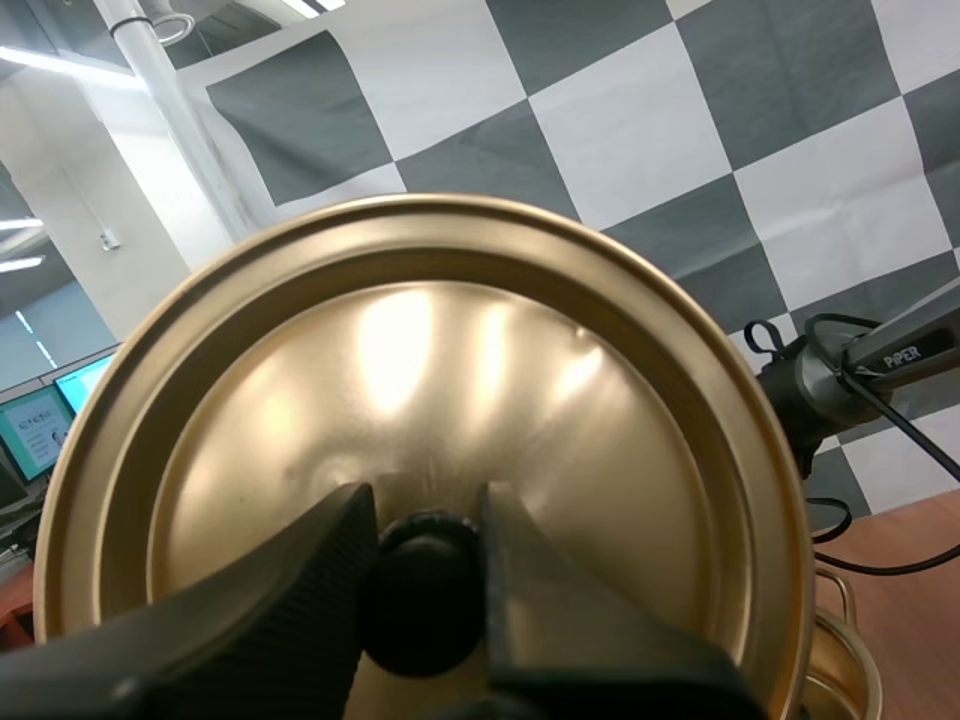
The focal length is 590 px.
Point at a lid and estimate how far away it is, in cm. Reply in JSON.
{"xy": [425, 348], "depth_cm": 14.8}
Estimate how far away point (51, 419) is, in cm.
270.1
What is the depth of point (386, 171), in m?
0.64
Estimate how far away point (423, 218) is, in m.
0.15
